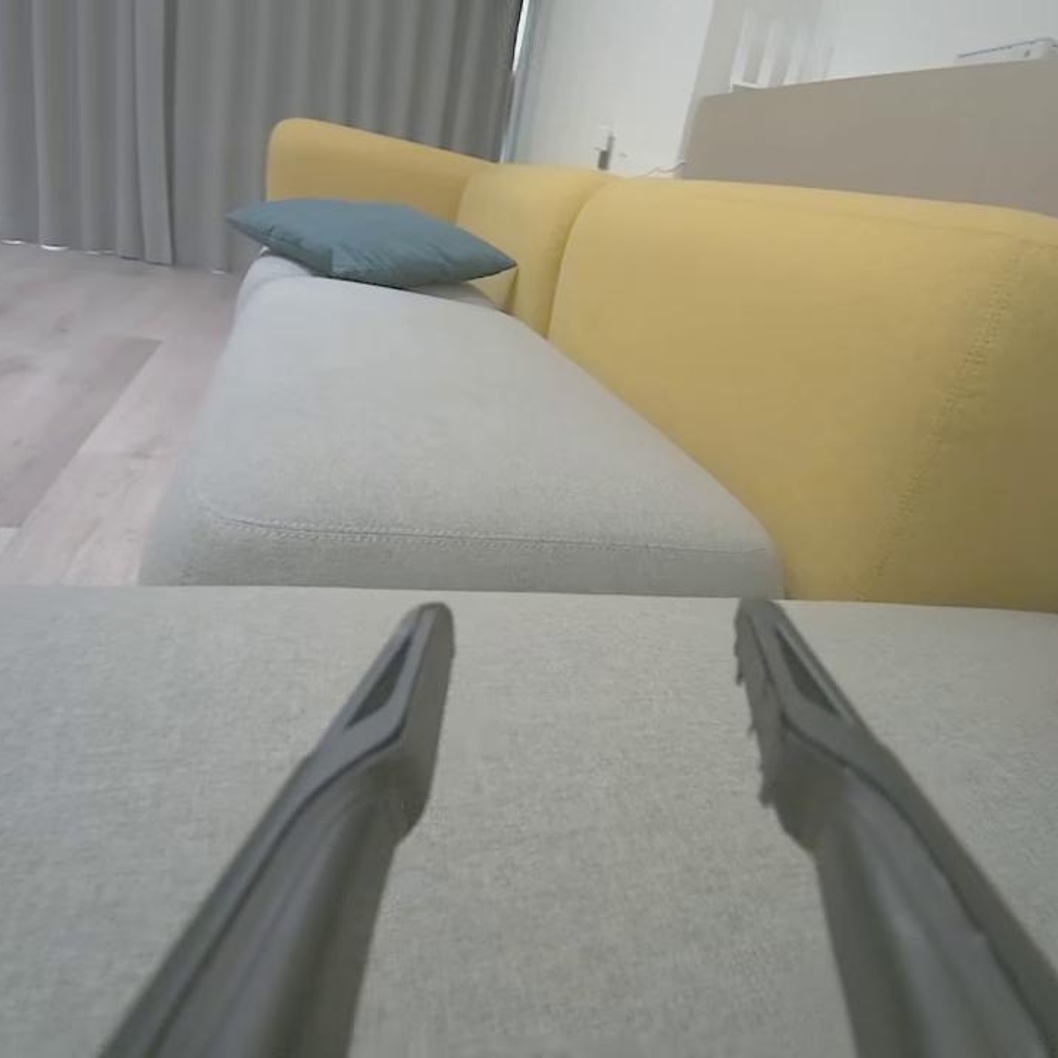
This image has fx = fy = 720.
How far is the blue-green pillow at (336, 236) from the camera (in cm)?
164.2
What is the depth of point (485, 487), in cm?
62.1
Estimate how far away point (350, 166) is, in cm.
245.4
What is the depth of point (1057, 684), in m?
0.459
